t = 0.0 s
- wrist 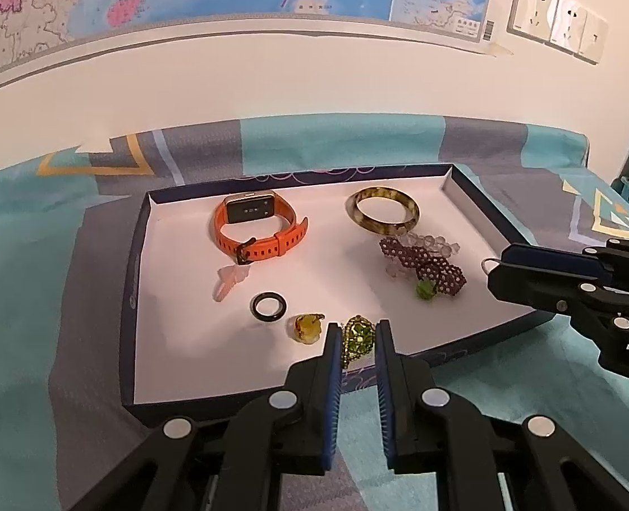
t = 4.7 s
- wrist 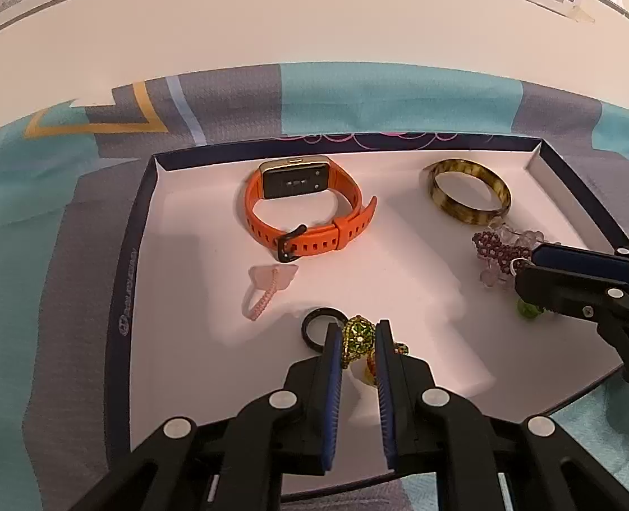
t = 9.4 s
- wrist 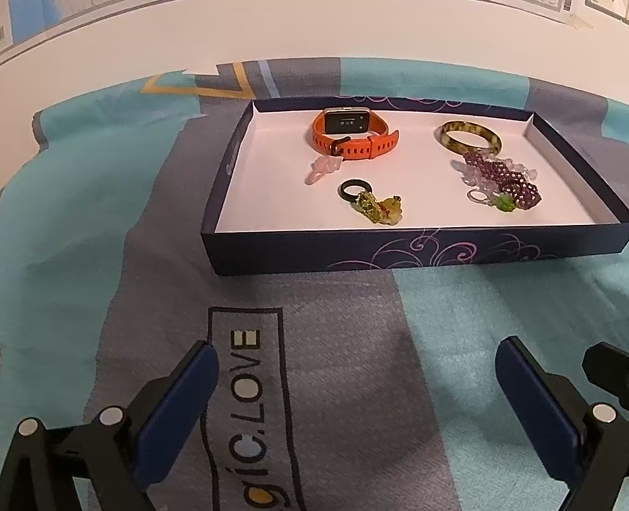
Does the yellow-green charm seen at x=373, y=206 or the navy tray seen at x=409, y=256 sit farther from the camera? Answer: My answer is the yellow-green charm.
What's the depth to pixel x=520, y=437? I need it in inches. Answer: Estimated at 4.7 inches.
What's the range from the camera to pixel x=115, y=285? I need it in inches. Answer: The camera is 7.4 inches from pixel x=115, y=285.
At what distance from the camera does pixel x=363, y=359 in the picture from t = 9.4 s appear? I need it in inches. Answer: Estimated at 6.1 inches.
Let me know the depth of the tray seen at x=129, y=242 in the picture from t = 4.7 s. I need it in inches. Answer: About 6.0 inches from the camera.
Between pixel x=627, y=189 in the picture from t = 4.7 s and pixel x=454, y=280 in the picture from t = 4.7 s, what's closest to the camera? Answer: The closer one is pixel x=454, y=280 in the picture from t = 4.7 s.
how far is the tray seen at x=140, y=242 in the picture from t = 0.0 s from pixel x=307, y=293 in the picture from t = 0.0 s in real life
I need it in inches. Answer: Close to 5.1 inches.
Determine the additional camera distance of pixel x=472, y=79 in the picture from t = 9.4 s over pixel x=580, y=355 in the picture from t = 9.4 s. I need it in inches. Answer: Roughly 8.3 inches.
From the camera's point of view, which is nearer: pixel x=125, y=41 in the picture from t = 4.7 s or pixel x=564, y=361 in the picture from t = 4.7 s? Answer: Pixel x=564, y=361 in the picture from t = 4.7 s is closer to the camera.
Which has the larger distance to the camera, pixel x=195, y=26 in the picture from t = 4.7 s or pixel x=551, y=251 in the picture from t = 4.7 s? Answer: Pixel x=195, y=26 in the picture from t = 4.7 s.
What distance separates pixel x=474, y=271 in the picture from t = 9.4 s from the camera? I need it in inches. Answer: Somewhere near 7.4 inches.
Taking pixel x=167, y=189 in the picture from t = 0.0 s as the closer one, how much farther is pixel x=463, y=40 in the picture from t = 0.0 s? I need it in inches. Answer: 2.7 inches, approximately.
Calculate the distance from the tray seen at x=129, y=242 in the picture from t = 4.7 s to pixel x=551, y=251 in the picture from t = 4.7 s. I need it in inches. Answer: roughly 8.0 inches
